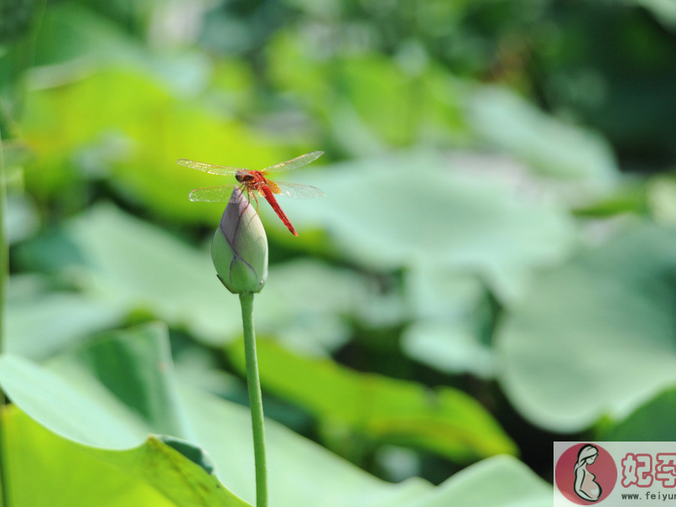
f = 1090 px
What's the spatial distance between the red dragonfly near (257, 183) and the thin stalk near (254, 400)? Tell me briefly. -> Around 10.8 centimetres.
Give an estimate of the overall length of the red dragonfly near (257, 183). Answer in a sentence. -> I make the red dragonfly near (257, 183) about 8.1 centimetres.
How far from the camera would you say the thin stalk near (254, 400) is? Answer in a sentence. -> The depth is 50.5 centimetres.
